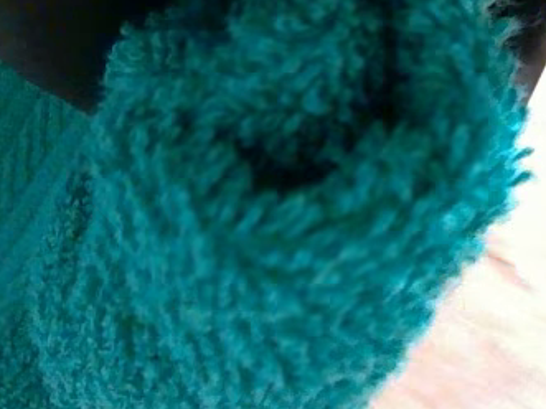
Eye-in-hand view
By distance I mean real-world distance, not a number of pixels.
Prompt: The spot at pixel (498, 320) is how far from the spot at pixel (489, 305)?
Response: 1.3cm

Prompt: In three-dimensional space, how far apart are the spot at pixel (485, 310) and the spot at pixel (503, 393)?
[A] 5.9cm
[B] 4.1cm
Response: A

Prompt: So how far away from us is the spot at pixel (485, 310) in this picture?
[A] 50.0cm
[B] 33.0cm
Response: A

